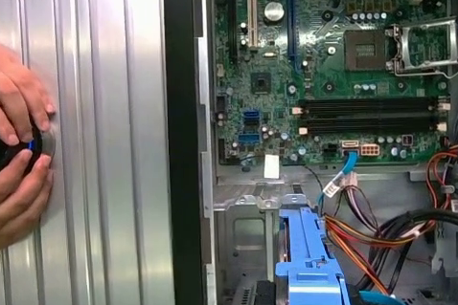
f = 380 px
Q: Test: the square chip at (365, 46) width greater than 0.9 inches?
A: Yes.
Q: please estimate depth for the square chip at (365, 46)
A rough figure will do.
A: From the look of it, the square chip at (365, 46) is 16 inches from the camera.
